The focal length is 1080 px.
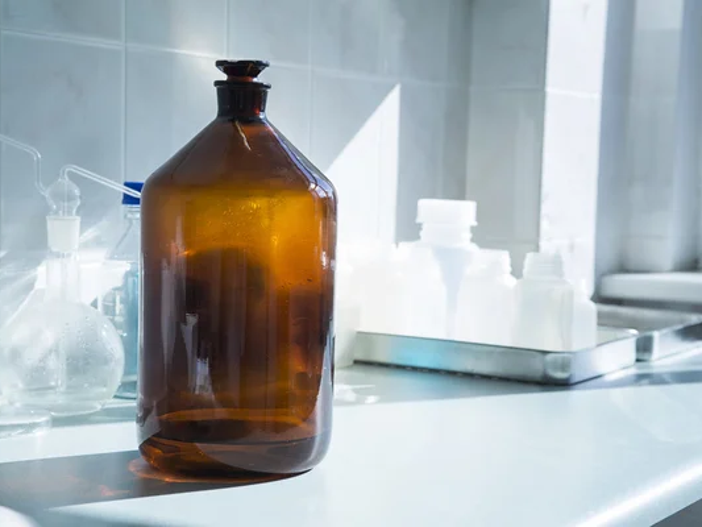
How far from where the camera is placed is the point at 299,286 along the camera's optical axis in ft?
2.68

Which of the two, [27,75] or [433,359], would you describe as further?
[433,359]

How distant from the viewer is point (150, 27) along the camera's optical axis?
3.94 feet

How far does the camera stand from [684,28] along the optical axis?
2.08 metres

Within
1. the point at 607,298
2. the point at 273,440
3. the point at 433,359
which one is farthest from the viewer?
the point at 607,298

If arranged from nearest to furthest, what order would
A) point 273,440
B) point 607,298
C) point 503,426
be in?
point 273,440 → point 503,426 → point 607,298

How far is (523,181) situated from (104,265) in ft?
2.90

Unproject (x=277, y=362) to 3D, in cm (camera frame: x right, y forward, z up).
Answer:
(-5, 80, -7)

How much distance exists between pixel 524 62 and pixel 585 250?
1.21 feet

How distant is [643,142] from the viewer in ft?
6.82

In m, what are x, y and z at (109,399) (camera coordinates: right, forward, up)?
(-0.24, 1.07, -0.14)

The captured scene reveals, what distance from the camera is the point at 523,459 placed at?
893 mm

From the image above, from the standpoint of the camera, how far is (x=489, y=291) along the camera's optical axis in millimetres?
1341

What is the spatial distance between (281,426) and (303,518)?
0.32 feet

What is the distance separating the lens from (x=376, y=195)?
1607 mm

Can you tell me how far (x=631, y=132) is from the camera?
208 cm

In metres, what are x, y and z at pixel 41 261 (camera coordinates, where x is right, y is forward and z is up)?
(-0.32, 1.10, 0.00)

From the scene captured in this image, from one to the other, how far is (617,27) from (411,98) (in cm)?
55

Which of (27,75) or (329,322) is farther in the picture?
(27,75)

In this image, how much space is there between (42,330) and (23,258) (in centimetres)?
11

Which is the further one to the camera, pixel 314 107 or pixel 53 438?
pixel 314 107

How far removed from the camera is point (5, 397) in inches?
40.8

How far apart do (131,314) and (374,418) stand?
0.27 meters
